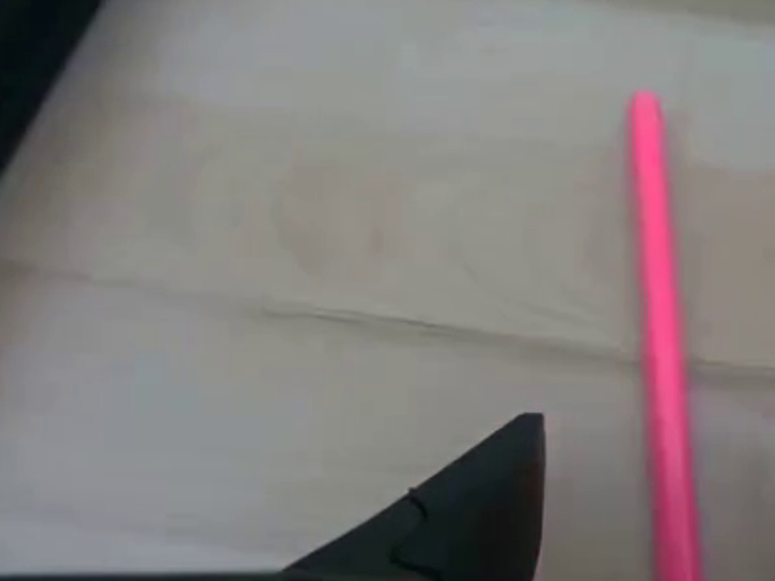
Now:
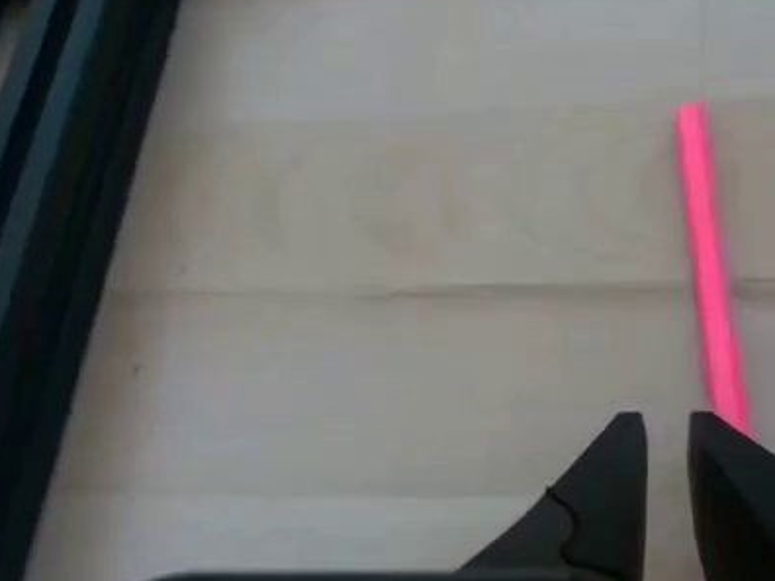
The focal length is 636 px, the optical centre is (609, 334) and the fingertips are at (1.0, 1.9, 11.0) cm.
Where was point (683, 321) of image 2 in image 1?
[621, 391]
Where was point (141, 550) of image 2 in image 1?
out of view
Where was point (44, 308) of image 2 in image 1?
out of view
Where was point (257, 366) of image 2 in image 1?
[124, 371]
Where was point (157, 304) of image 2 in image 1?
[23, 279]
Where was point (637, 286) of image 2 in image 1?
[574, 346]
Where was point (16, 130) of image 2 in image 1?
out of view
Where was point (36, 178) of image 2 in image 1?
out of view
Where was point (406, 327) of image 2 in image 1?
[303, 353]
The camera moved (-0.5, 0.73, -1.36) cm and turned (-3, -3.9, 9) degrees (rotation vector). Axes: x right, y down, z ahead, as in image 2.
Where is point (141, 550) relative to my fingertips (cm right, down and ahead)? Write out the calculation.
Same point in image 1: out of view, so can't triangulate
Depth by eye ≈ 13.6 cm
Right of the camera ≈ -10.2 cm
Down from the camera ≈ 4.7 cm
From the fingertips = (right, down, depth) - fingertips = (-10.2, 4.7, 13.6) - (1.0, 1.9, 11.0) = (-11.2, 2.8, 2.6) cm
Would closing now pinch that exact spot? no
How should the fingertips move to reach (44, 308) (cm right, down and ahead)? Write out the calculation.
Same point in image 1: out of view, so can't triangulate
Depth by eye ≈ 14.4 cm
Right of the camera ≈ -13.0 cm
Down from the camera ≈ -0.6 cm
From the fingertips = (right, down, depth) - fingertips = (-13.0, -0.6, 14.4) - (1.0, 1.9, 11.0) = (-14.0, -2.5, 3.4) cm
Would closing now pinch that exact spot? no
